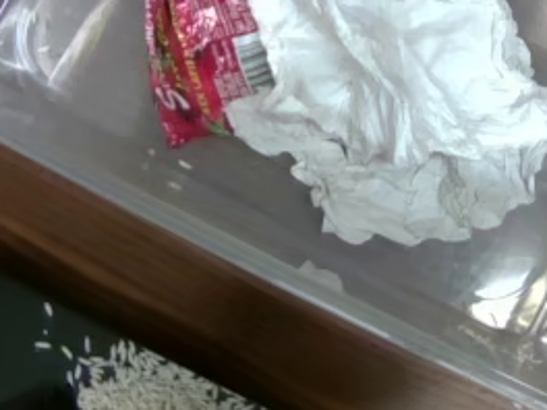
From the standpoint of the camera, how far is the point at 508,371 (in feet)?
0.96

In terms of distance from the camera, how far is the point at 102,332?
33.1 centimetres

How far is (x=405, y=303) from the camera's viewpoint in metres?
0.31

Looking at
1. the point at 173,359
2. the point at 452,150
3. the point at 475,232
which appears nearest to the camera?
the point at 452,150

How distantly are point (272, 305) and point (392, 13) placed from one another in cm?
14.5

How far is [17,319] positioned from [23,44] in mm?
130

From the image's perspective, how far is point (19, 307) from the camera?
34.0 cm

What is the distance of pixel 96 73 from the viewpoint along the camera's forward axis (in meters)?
0.34

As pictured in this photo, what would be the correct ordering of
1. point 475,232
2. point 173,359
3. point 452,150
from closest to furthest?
point 452,150 < point 475,232 < point 173,359

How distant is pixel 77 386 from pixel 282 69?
17.2 cm

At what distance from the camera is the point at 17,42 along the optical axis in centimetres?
34.8

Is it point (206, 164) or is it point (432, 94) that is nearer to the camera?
point (432, 94)

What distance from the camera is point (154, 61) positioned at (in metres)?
0.31

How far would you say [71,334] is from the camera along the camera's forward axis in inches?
13.16

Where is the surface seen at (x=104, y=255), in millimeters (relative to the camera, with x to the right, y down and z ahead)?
(-77, 24, 340)

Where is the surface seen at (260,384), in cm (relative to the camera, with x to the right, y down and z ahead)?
(-0.5, 8.3, 32.2)

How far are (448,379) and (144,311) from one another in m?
0.15

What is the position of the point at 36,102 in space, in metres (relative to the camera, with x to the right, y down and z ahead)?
(-0.109, -0.049, 0.343)

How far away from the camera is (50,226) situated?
0.35 metres

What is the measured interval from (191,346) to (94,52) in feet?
0.48

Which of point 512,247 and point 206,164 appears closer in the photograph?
point 512,247

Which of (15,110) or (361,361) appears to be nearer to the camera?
(361,361)

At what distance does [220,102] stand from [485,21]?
12.3cm
